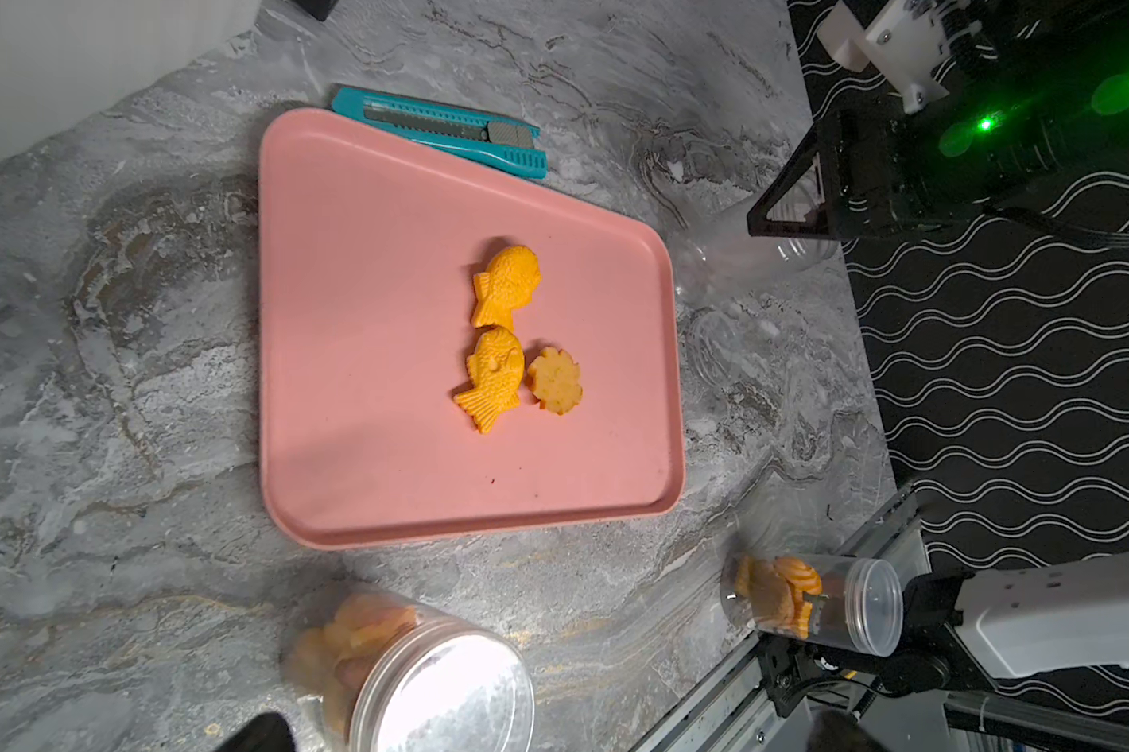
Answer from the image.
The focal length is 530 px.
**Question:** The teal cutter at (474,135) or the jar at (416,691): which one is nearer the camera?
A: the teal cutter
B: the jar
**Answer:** B

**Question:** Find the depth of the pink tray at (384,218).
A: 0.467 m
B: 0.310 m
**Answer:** B

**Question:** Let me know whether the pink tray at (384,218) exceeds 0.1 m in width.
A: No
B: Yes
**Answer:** B

